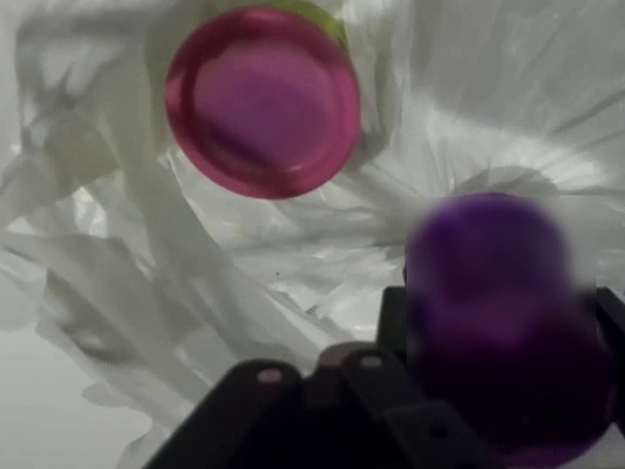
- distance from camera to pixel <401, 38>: 199 millimetres
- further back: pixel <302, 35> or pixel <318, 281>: pixel <318, 281>
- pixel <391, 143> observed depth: 217 millimetres
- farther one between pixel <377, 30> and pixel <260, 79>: pixel <377, 30>
